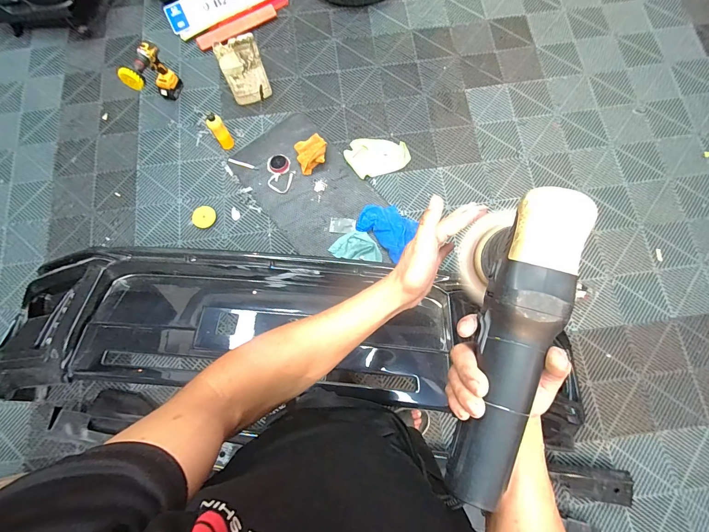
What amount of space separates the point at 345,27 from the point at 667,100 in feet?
5.013

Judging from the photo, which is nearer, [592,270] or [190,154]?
[592,270]

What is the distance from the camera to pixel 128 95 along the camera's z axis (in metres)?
1.621

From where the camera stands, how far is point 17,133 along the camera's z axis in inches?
65.71

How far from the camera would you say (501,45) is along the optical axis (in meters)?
1.634

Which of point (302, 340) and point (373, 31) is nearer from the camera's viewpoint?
point (302, 340)

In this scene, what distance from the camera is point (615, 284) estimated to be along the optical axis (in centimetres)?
135.3

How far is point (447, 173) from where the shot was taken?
149.9 cm

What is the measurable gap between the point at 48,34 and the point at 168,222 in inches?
43.83

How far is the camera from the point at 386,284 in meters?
0.383

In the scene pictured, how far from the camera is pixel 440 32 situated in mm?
1661

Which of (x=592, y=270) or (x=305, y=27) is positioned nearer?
(x=592, y=270)

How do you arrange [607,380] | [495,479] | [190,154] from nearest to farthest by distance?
[495,479], [607,380], [190,154]

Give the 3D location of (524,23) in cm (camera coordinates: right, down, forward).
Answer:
(83.9, -119.5, 166.6)

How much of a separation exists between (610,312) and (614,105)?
959mm

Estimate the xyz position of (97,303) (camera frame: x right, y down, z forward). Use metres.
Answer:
(-0.736, 0.106, 0.969)

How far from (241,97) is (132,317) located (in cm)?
103.6

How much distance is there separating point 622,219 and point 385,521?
1675 mm

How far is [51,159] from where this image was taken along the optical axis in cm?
162.0

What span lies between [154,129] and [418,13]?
1.390 m

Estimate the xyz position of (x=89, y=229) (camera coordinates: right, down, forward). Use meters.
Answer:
(-1.192, -0.165, 1.521)

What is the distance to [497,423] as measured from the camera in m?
0.303

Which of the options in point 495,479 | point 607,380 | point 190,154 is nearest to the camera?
point 495,479
